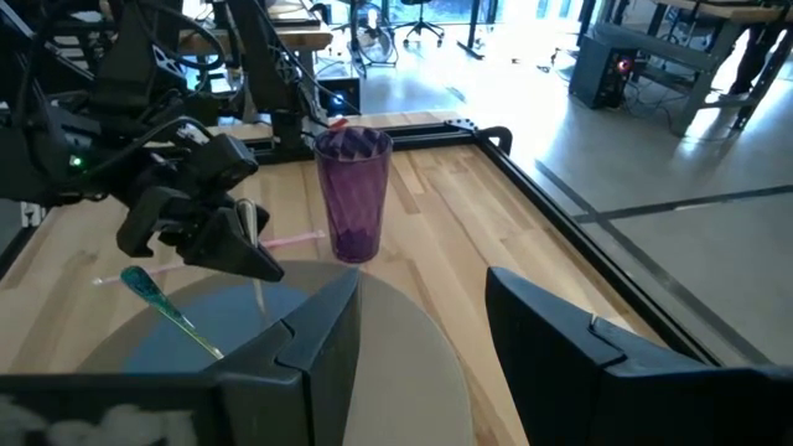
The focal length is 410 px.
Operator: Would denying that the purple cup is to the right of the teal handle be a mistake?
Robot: yes
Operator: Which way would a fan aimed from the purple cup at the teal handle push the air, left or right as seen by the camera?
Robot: left
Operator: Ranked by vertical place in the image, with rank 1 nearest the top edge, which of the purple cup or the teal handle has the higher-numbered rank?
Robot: the teal handle
